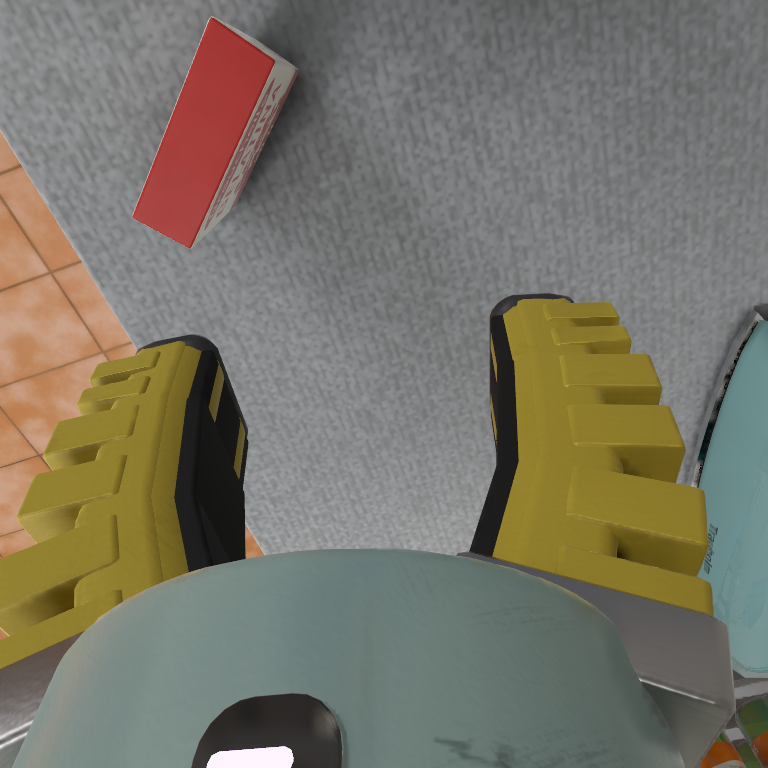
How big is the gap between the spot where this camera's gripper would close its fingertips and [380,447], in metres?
0.252

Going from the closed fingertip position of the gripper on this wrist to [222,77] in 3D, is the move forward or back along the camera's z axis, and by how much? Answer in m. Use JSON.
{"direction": "forward", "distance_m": 0.060}

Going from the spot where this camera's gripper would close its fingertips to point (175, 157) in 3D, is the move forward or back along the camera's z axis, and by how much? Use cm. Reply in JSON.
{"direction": "forward", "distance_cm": 7.1}

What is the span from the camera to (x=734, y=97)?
27.2cm

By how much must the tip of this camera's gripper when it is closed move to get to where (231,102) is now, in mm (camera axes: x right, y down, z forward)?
(-47, -100, 64)

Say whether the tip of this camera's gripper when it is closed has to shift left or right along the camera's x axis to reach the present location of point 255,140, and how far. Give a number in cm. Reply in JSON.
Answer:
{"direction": "left", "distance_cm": 5.0}

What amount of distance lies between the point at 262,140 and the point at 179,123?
7.3cm

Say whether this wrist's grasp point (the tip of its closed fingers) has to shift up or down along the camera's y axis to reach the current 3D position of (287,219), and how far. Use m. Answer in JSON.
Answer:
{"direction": "up", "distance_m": 0.093}

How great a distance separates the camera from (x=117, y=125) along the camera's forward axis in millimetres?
263

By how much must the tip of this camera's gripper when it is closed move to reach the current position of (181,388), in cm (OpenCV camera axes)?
(-3.4, -0.2, -1.6)

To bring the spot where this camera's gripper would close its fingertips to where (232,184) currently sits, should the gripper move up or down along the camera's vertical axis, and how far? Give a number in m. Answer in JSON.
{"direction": "up", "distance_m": 0.089}

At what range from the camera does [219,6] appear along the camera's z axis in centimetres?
24.2

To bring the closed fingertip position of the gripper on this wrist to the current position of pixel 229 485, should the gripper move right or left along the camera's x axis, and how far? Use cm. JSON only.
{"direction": "left", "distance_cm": 2.5}

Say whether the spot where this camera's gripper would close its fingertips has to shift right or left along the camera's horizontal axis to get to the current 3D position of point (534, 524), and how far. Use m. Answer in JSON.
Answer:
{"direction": "right", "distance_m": 0.024}

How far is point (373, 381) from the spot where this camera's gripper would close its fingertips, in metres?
0.223

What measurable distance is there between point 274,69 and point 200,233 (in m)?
0.065

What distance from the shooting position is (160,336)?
0.318 meters

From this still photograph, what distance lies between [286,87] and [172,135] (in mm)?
76

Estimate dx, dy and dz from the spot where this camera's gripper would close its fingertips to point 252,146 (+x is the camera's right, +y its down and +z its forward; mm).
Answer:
(-51, -105, 109)

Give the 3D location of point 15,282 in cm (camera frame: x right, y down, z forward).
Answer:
(-80.6, -22.2, 115.3)
